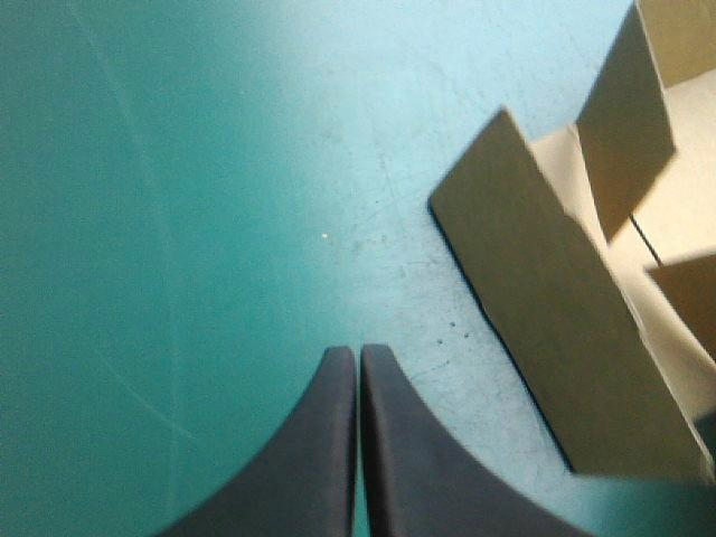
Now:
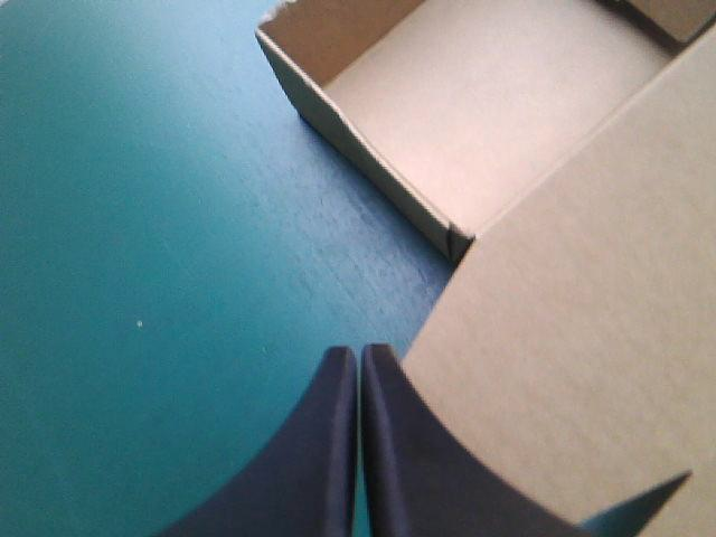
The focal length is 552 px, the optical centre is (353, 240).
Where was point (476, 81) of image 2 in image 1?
out of view
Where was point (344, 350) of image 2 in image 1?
on the gripper
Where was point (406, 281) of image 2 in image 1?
hidden
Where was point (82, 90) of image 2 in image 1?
out of view
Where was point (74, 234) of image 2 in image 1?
[283, 114]
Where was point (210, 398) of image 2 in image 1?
hidden
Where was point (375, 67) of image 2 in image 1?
[682, 83]
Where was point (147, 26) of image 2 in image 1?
out of view
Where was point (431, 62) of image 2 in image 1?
out of view
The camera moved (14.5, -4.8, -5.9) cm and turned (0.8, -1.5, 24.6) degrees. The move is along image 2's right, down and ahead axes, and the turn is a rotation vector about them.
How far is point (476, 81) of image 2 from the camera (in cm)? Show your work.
Same point in image 1: out of view, so can't triangulate
Depth ≈ 40.6 cm
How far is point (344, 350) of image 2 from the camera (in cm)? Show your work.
Same point in image 1: it moves with the camera, so can't triangulate
Depth ≈ 11.3 cm
